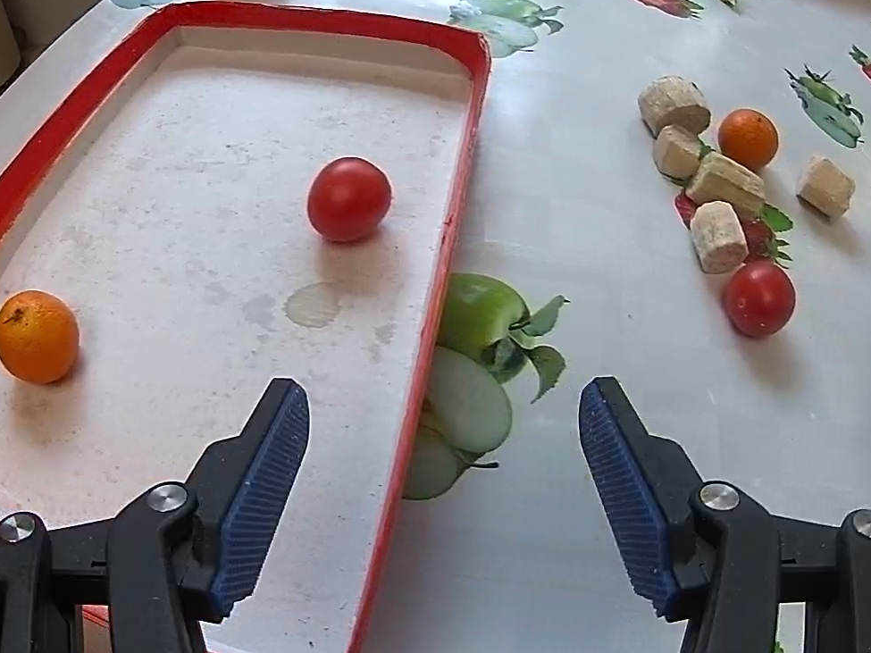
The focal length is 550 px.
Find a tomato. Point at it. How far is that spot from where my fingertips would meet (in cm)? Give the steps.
Where the fingertips would meet: pixel (440, 389), depth ≈ 13.1 cm
Tomato: pixel (347, 198), depth ≈ 20.5 cm
Forward = object depth - fingertip depth = 20.5 - 13.1 = 7.4 cm
Right of the fingertips ≈ -3.5 cm
Down from the fingertips ≈ -5.3 cm
Total distance = √(forward² + right² + down²) = √(7.4² + (-3.5)² + (-5.3)²) = 9.8 cm
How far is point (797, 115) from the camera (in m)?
0.327
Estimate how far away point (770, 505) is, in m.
0.164
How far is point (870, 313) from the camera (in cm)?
22.4
